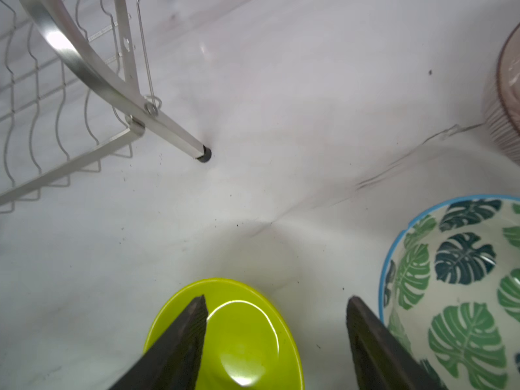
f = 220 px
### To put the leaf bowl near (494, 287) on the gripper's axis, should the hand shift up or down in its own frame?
You'd move down.

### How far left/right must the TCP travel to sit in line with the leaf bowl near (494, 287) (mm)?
About 152 millimetres to the right, I think.

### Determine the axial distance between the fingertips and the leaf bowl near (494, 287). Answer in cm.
Close to 4 centimetres.

